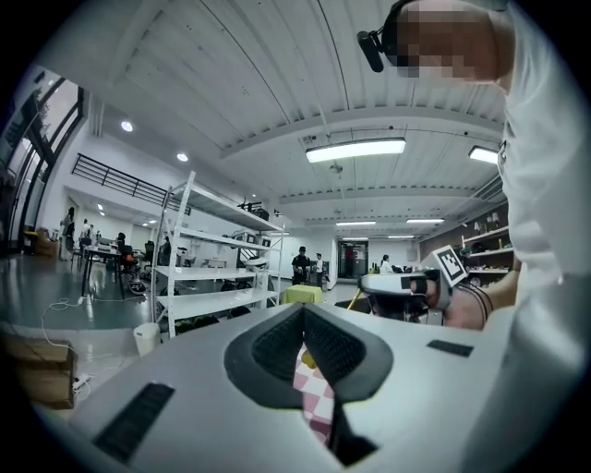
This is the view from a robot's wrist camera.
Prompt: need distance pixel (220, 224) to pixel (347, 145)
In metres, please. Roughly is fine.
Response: 5.70 m

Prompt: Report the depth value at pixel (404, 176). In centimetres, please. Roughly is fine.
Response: 227 cm

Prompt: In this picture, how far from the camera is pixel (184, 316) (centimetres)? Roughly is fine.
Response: 96 cm

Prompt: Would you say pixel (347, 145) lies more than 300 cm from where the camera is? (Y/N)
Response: N

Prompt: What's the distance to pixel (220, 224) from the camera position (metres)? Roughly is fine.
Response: 5.50 m

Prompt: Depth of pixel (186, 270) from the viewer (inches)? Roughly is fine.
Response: 53 in

